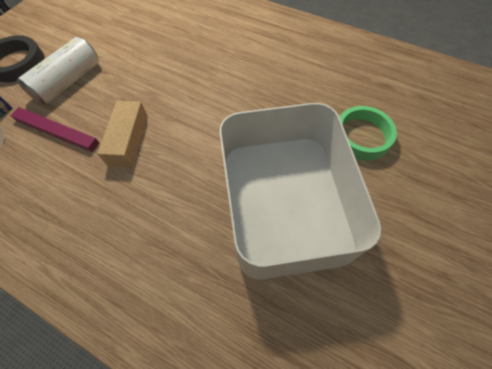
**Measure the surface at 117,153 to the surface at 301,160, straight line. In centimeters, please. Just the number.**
28.0

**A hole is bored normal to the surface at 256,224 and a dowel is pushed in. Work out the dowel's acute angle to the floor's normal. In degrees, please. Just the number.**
0

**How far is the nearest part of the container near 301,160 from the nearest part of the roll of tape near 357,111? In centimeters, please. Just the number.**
2.3

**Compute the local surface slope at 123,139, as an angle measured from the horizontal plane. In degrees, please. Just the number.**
0

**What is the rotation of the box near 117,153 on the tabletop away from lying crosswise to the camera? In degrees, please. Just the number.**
86

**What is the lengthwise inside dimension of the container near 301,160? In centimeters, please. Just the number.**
20.6

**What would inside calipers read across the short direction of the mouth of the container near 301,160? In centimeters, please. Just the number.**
15.9

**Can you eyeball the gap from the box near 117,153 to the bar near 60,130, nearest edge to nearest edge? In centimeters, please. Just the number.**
2.6

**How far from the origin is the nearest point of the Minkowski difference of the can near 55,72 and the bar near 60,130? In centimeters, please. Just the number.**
2.3

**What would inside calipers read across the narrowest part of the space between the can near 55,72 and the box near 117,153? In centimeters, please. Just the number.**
12.0

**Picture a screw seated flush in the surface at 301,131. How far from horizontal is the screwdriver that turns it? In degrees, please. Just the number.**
0

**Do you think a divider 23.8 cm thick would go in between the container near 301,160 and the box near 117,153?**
no

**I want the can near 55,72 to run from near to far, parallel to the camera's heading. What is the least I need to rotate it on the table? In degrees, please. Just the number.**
35

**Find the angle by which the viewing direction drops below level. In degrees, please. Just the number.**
63

